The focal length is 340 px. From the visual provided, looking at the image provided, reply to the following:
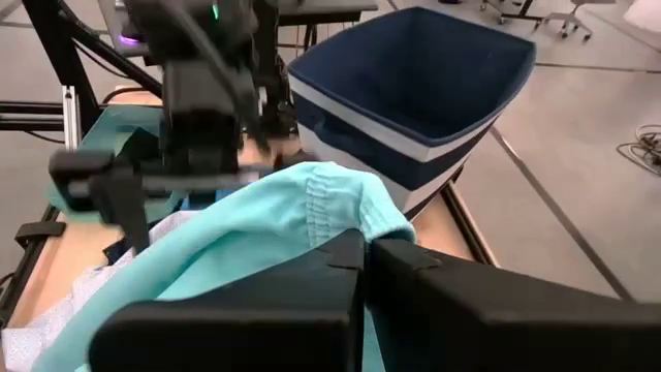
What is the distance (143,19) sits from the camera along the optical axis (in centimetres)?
23.0

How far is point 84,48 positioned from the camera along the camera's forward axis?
59.9 cm

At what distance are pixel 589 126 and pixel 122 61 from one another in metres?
3.261

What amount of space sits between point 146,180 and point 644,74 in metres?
5.046

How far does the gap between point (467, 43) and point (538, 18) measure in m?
4.430

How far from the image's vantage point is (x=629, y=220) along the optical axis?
201.2cm

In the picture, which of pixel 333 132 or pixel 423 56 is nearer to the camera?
pixel 333 132

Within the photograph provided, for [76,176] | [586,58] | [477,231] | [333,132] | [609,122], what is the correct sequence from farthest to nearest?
[586,58]
[609,122]
[477,231]
[333,132]
[76,176]

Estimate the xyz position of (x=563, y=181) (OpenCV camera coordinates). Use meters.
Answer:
(1.527, -0.040, 2.188)

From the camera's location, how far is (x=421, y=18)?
27.50 inches

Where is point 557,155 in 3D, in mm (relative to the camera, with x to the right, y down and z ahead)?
(1612, -228, 2375)

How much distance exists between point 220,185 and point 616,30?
19.538ft

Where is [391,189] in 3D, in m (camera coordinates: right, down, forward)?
(0.089, 0.003, 0.495)

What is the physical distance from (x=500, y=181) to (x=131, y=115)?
2.071 metres

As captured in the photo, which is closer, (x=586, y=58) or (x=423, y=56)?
(x=423, y=56)

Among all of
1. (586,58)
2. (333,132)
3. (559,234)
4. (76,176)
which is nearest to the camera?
(76,176)

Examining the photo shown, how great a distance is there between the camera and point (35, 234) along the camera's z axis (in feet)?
1.704

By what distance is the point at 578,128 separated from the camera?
265.7 cm

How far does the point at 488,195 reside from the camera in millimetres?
2010

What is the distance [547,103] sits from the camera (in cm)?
286.3

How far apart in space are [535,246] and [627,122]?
6.508ft

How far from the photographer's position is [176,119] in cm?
23.9
